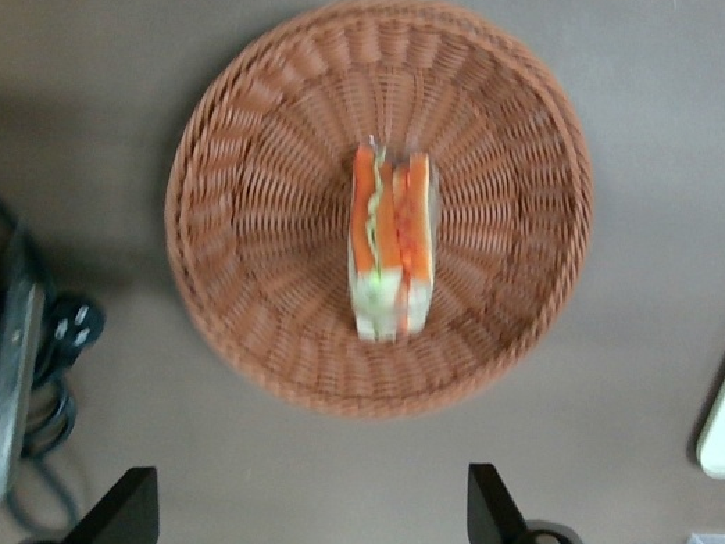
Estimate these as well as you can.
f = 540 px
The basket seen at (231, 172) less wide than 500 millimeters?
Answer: Yes
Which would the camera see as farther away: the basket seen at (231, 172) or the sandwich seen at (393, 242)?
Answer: The farther one is the basket.
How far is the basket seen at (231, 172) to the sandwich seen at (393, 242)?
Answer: It's about 138 millimeters.
